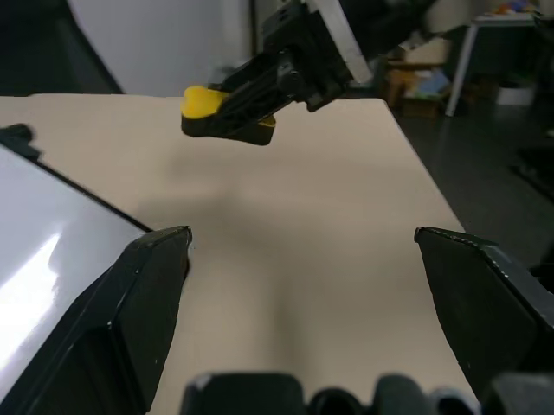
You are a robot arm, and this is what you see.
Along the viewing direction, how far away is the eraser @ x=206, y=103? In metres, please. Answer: ~0.222 m
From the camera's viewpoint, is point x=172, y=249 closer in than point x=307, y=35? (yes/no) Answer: yes
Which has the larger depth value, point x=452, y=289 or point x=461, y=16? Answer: point x=461, y=16
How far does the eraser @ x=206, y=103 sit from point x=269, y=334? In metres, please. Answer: ~0.154 m
